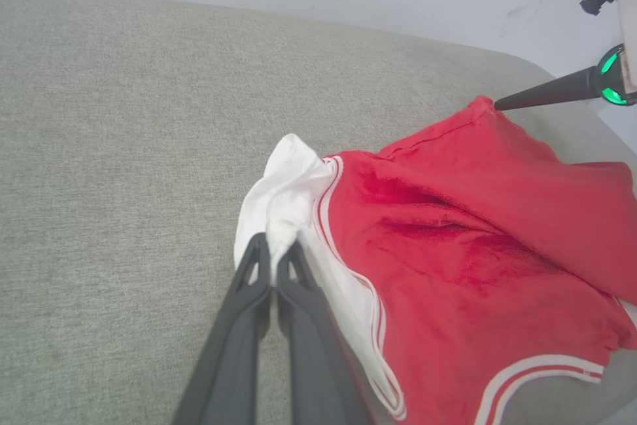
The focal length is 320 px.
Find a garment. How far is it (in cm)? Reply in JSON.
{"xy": [492, 241], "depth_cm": 25.0}
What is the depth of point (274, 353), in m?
0.179
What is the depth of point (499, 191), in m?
0.264
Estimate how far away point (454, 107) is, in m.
0.355
